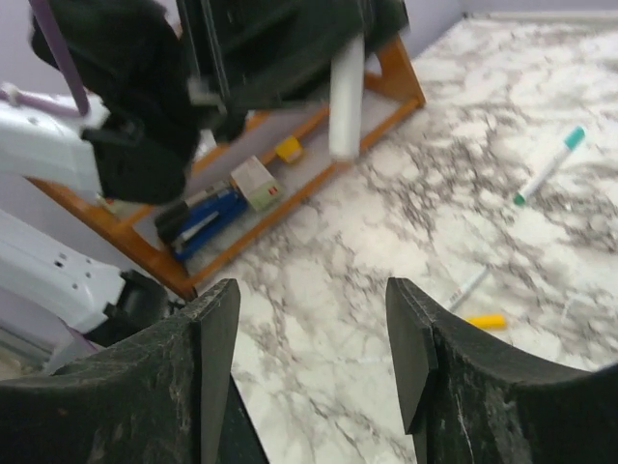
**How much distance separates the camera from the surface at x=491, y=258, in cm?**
Looks like 42.5 cm.

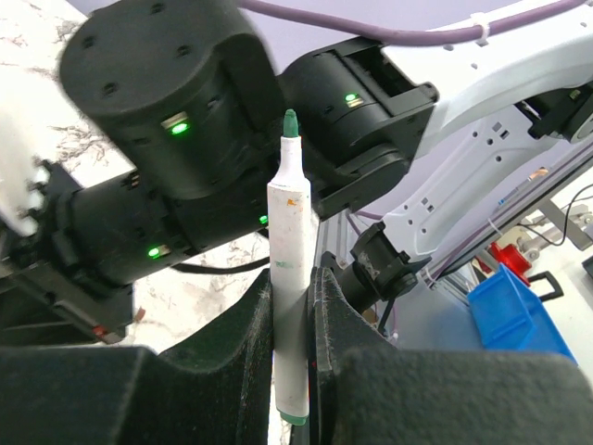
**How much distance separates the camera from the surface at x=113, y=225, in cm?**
Looks like 19.9 cm.

